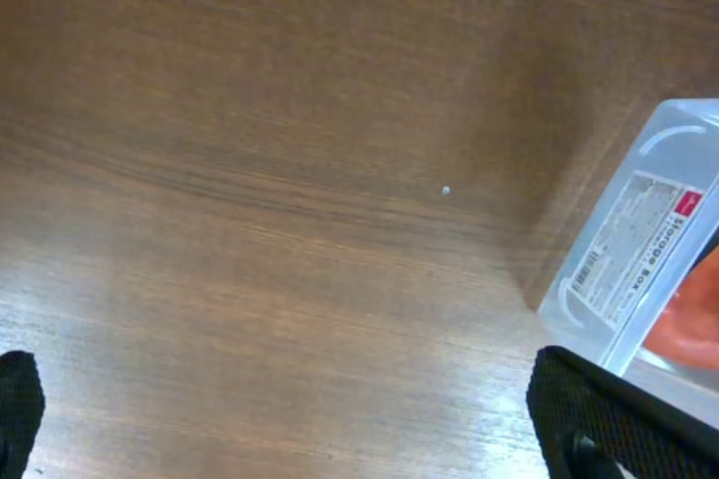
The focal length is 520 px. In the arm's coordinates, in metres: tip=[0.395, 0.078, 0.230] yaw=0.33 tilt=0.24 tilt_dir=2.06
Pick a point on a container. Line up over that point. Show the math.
Container: pixel (703, 179)
Going straight down, the gripper lands at: (303, 165)
Offset right in the image ≈ 0.193 m
Offset up in the image ≈ 0.010 m (as if seen from straight overhead; perspective puts the point's pixel below the landing spot)
Image right, in the arm's axes = (cos(yaw), sin(yaw)) = (cos(0.33), sin(0.33)) = (0.946, 0.324)
Image up, in the arm's axes = (-sin(yaw), cos(yaw)) = (-0.324, 0.946)
Move = offset right · image right + offset up · image up = 0.193 · (0.946, 0.324) + 0.010 · (-0.324, 0.946) = (0.179, 0.072) m
Target = tip + move = (0.395, 0.078) + (0.179, 0.072) = (0.574, 0.150) m
Distance to move = √(0.179² + 0.072²) = 0.193 m
Already lined up (within 0.02 m)? 0.193 ≥ 0.02, so no
